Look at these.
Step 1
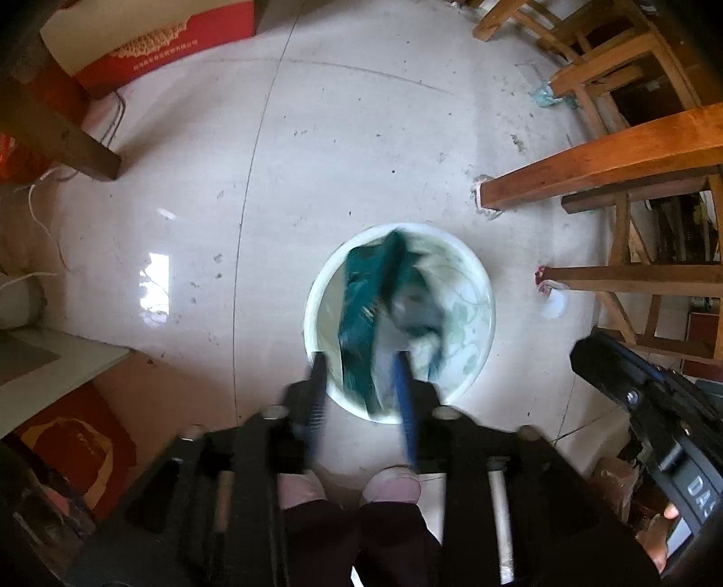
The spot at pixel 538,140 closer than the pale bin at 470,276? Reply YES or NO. NO
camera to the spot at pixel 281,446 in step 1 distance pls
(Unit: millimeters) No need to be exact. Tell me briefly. Depth: 66 mm.
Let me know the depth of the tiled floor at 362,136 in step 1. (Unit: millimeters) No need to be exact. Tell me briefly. About 365 mm.
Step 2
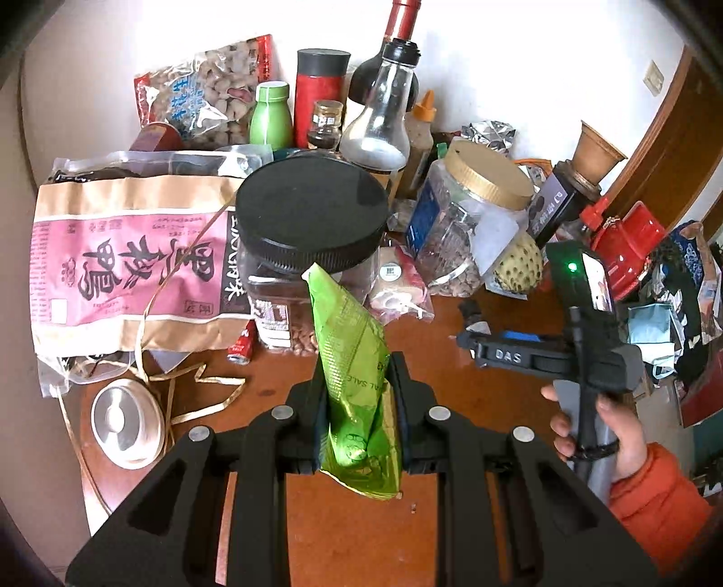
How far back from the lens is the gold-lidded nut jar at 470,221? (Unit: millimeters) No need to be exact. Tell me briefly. 212 mm, roughly.
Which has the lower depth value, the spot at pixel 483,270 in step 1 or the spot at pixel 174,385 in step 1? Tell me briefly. Should be the spot at pixel 483,270 in step 1.
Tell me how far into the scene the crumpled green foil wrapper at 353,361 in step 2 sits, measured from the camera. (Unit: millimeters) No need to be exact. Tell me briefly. 94 mm from the camera.
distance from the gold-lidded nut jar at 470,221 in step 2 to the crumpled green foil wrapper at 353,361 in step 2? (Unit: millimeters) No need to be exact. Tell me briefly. Estimated: 170 mm.
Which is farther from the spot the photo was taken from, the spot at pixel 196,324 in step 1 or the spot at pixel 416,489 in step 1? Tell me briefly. Farther: the spot at pixel 416,489 in step 1
